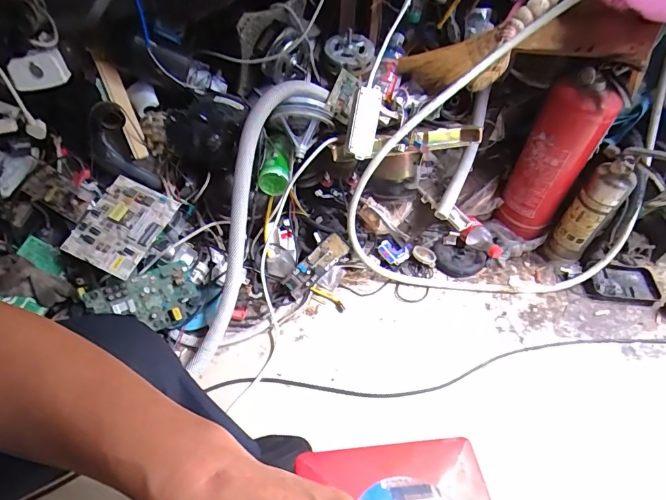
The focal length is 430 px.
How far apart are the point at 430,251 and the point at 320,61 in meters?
0.539

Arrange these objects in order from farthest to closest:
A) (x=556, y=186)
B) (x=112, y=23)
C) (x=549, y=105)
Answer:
(x=556, y=186)
(x=549, y=105)
(x=112, y=23)

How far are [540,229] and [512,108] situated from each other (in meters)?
0.329

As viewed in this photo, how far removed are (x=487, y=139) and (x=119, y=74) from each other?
2.797 ft

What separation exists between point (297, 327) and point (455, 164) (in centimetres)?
58.3

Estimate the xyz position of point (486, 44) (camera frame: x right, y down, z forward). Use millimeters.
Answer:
(341, -454, 944)

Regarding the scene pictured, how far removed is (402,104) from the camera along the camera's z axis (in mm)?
1014

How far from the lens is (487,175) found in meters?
1.133

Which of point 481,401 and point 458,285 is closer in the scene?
point 481,401

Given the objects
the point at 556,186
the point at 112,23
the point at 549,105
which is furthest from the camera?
the point at 556,186

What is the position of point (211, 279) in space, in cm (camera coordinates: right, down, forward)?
(-28.0, 6.7, 98.0)

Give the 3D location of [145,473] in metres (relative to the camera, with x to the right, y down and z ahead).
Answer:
(-0.102, 0.121, 0.231)

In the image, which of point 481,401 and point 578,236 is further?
point 578,236

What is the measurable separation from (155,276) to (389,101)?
0.669m

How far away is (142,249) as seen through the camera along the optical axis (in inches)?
33.93

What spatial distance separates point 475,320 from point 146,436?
89.2 cm

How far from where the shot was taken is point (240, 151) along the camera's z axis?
90.4 centimetres

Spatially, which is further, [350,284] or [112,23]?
[350,284]

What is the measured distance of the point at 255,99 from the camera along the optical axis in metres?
0.983

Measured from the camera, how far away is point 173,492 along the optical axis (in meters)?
0.224

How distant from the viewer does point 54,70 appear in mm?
772

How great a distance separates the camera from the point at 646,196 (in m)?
0.981

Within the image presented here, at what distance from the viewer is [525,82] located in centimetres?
102.0
